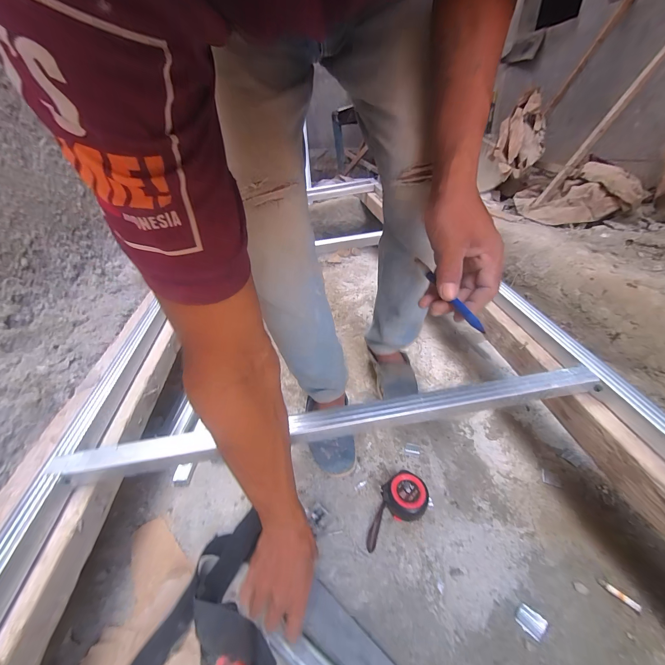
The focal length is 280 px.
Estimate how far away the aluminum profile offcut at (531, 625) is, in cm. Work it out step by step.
Edge pixels: (517, 608), (545, 633)
True size ≈ 5.0 cm
Size in the image = sqrt((545 - 517)^2 + (633 - 608)^2) = 38 px
Distance from the camera = focal length * true size / size in the image = 280 * 5.0 / 38 = 36.8 cm
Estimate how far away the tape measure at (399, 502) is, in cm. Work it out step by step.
Edge pixels: (366, 538), (429, 494)
True size ≈ 13.1 cm
Size in the image = sqrt((429 - 366)^2 + (538 - 494)^2) = 77 px
Distance from the camera = focal length * true size / size in the image = 280 * 13.1 / 77 = 47.6 cm
